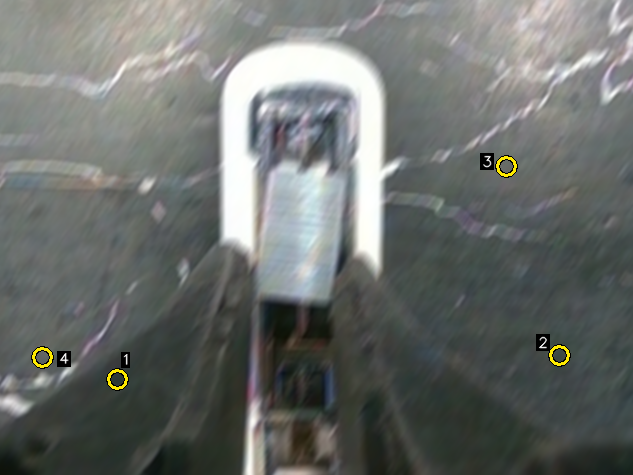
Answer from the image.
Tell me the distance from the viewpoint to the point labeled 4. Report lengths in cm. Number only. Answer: 18.8
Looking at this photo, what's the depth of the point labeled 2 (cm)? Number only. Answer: 19.3
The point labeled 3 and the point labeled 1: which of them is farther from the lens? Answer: point labeled 3
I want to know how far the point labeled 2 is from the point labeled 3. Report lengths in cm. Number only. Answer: 4.0
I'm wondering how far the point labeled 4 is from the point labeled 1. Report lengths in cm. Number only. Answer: 10.2
